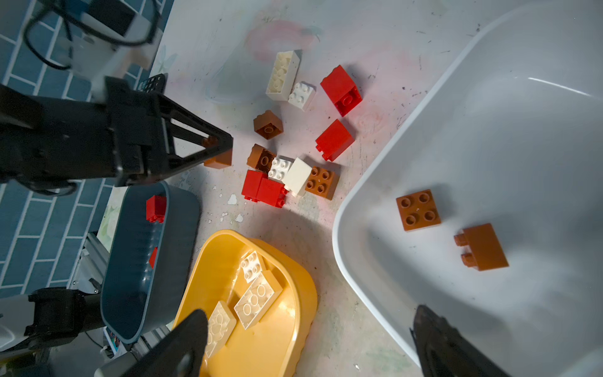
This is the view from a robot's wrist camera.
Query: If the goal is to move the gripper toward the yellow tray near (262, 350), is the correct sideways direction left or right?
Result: left
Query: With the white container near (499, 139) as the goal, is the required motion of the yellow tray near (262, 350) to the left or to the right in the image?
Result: right
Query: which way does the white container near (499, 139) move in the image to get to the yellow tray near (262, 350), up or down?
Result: down
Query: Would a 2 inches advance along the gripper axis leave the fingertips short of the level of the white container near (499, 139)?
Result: yes
